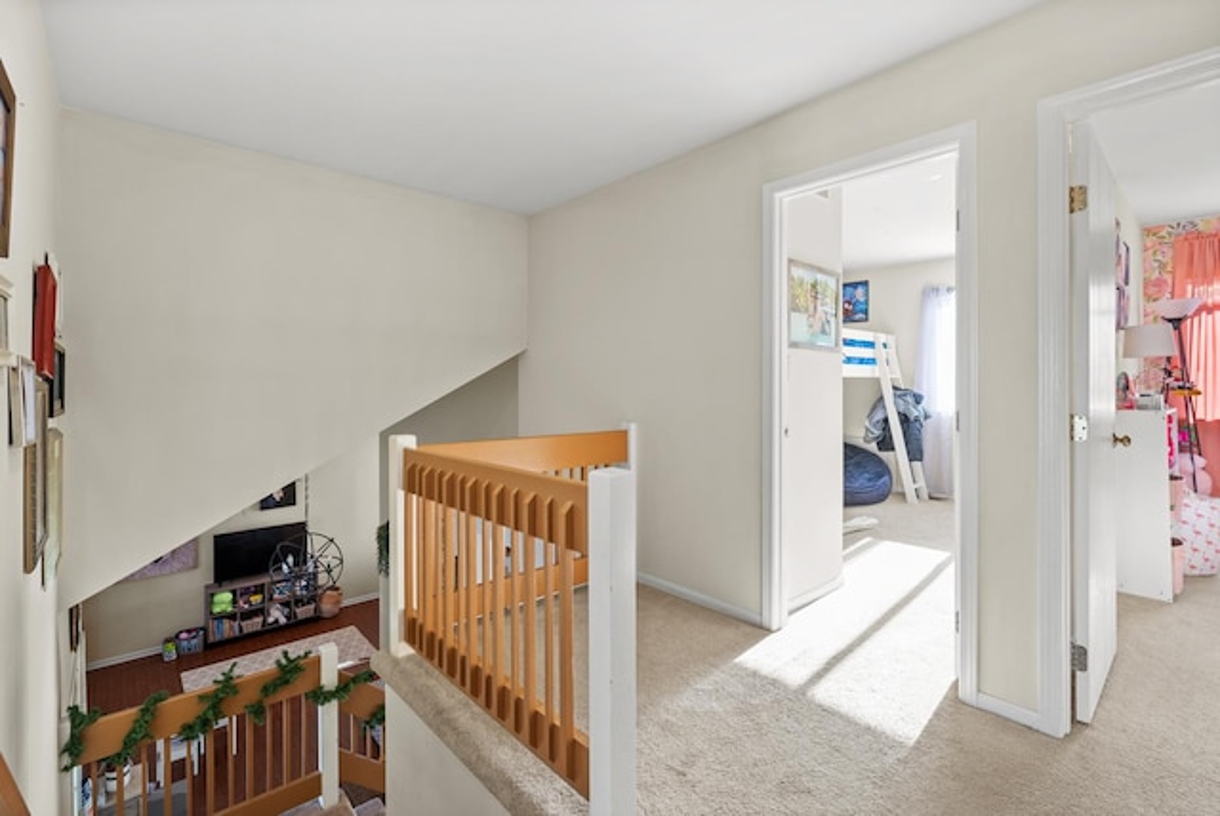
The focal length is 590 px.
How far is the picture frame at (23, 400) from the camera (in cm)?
136.0
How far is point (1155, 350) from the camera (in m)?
3.121
